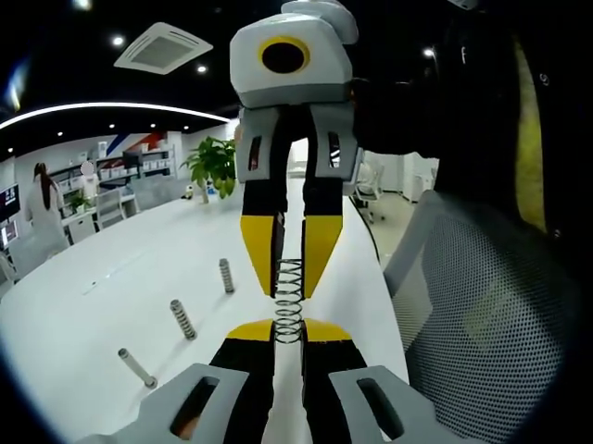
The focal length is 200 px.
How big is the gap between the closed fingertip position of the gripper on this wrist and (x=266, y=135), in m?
0.123

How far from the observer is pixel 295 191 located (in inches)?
45.75

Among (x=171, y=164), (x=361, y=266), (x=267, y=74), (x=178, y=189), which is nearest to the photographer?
(x=267, y=74)

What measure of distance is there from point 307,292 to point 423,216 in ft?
0.873

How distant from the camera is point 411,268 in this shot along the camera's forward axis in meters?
0.280

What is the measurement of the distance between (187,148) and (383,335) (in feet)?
24.436

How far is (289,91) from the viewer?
0.335 ft

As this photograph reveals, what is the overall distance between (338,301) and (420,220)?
0.185 meters

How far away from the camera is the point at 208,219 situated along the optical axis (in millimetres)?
691

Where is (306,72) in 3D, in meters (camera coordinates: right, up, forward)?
(0.008, 0.091, 0.086)

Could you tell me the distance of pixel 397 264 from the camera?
30.5 centimetres

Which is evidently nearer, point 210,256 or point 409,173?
point 210,256

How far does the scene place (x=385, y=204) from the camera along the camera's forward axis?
170.63 inches

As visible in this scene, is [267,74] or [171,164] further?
[171,164]

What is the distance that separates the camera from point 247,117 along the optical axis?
0.396 feet

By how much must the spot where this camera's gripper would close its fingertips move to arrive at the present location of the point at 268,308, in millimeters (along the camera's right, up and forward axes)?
(-37, -51, 140)

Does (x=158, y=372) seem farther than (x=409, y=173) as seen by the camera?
No

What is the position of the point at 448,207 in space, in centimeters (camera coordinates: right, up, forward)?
(22.6, 3.2, 21.6)

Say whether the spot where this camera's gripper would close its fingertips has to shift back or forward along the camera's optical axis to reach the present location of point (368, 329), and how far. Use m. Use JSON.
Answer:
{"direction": "forward", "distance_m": 0.090}

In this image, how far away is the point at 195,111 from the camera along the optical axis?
166.89 inches

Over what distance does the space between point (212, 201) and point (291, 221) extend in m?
0.645

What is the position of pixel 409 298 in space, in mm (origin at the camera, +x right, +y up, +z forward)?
(183, -108, 255)

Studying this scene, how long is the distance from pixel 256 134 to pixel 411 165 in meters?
5.155

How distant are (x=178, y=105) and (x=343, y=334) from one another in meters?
5.670

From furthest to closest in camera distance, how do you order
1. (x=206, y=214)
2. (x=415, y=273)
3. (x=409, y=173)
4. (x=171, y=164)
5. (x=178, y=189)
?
1. (x=171, y=164)
2. (x=409, y=173)
3. (x=178, y=189)
4. (x=206, y=214)
5. (x=415, y=273)

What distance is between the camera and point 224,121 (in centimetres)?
552.5

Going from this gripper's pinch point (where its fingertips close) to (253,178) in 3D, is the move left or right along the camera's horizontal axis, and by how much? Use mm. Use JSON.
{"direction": "left", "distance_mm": 28}
